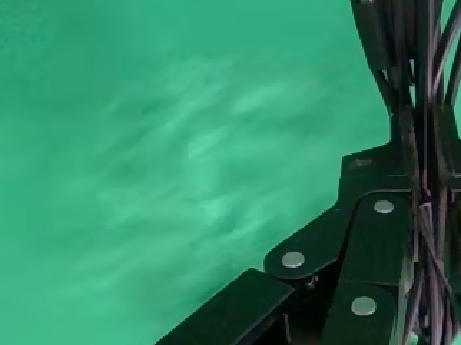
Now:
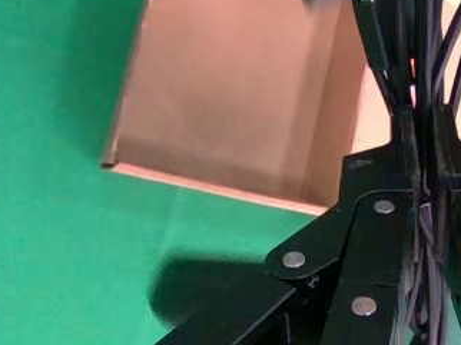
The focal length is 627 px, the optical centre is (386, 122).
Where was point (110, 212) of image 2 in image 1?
out of view
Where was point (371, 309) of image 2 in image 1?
on the gripper
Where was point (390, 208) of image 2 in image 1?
on the gripper
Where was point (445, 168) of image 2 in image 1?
on the gripper
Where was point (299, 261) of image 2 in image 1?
on the gripper
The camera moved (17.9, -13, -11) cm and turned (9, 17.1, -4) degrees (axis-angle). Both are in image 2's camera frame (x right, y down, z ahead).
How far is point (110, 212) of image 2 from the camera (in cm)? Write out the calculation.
In image 1: out of view, so can't triangulate
Depth by eye ≈ 46.5 cm
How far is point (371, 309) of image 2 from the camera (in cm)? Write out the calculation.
In image 1: it moves with the camera, so can't triangulate
Depth by eye ≈ 8.9 cm
